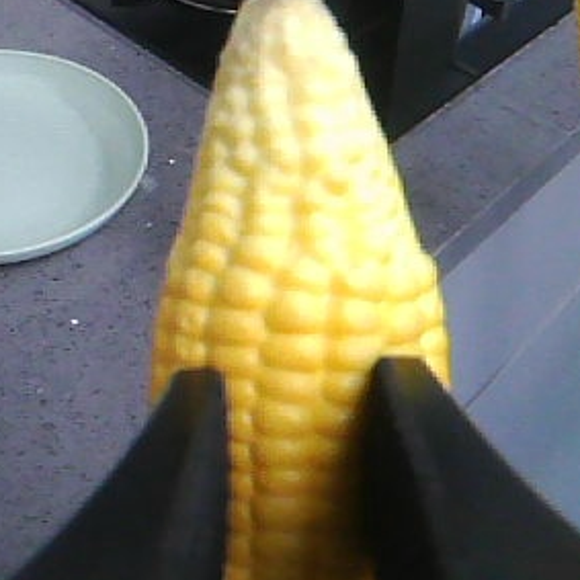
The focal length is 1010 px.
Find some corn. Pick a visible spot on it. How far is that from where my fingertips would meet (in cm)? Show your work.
Where the fingertips would meet: pixel (297, 432), depth ~ 12.0 cm
Corn: pixel (300, 271), depth ~ 11.2 cm
Ahead = object depth - fingertip depth = 11.2 - 12.0 = -0.8 cm
Right of the fingertips ~ 0.0 cm
Down from the fingertips ~ -2.0 cm
Distance = sqrt(ahead**2 + right**2 + down**2) = sqrt((-0.8)**2 + 0.0**2 + (-2.0)**2) = 2.2 cm
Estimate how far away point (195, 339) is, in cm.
11.4
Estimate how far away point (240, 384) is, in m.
0.110
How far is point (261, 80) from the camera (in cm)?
11.8
